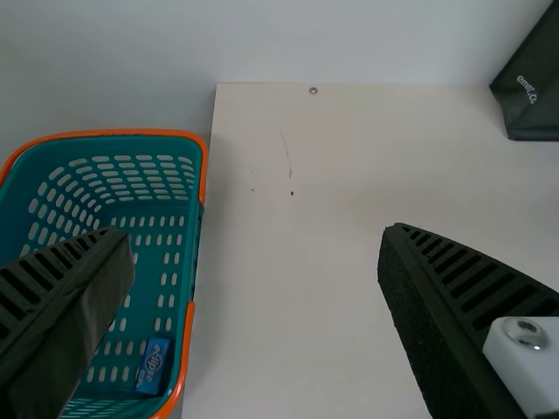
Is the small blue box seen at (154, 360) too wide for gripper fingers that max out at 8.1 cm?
no

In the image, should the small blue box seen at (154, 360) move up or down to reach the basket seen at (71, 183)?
up

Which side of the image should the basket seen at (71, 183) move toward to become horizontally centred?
right

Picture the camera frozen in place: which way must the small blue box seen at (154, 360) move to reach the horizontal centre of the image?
right

